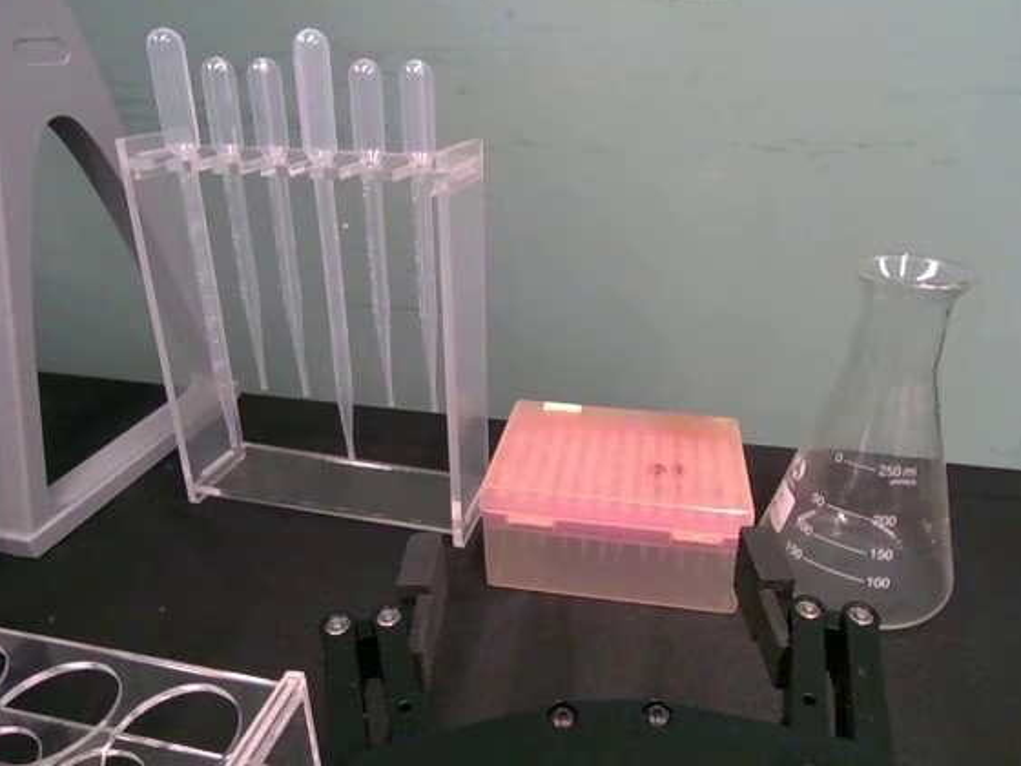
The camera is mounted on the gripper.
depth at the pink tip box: 0.30 m.
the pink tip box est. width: 0.11 m.
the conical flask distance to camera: 0.29 m.
